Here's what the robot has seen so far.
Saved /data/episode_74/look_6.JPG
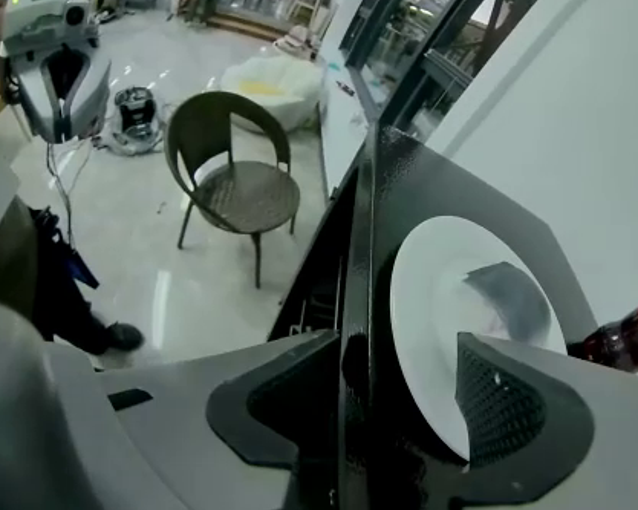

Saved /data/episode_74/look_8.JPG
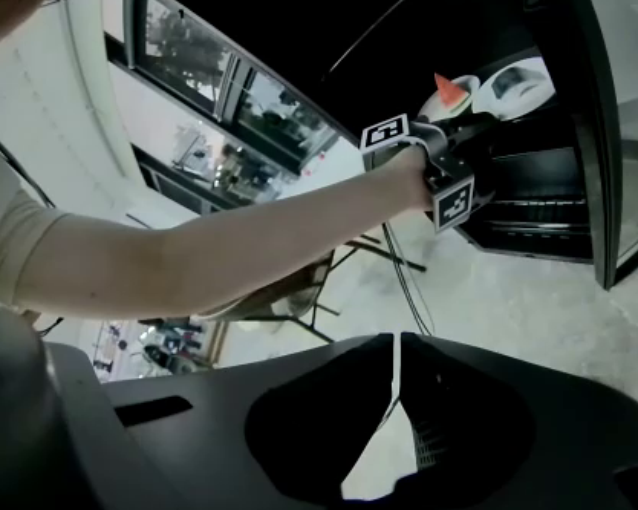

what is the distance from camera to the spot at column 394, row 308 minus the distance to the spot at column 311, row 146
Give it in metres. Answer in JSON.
{"answer_m": -0.666}
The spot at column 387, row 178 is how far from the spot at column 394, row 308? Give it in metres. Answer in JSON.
{"answer_m": 0.790}
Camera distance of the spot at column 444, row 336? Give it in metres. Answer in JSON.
{"answer_m": 0.667}
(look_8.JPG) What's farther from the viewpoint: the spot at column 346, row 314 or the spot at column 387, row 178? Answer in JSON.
{"answer": "spot at column 346, row 314"}
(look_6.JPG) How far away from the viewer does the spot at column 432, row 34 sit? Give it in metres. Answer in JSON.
{"answer_m": 0.851}
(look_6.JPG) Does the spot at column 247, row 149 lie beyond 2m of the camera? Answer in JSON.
{"answer": false}
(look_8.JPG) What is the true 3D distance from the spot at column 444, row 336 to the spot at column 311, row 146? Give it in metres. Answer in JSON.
{"answer_m": 1.465}
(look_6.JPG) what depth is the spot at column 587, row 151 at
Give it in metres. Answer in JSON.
{"answer_m": 0.187}
